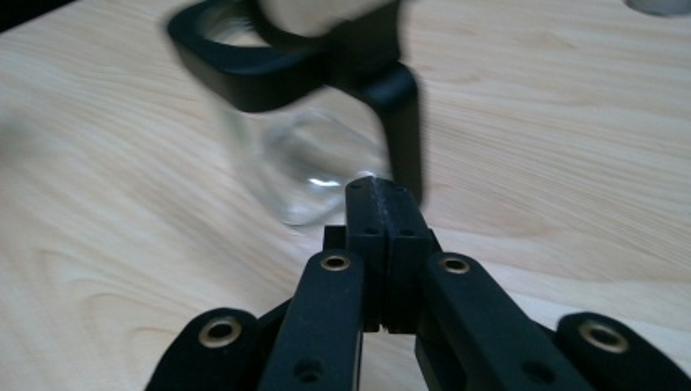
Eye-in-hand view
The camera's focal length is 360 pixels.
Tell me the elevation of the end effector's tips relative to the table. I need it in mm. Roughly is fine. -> about 46 mm
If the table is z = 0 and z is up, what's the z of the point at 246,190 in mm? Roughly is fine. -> about 0 mm
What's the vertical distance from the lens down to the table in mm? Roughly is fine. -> about 137 mm
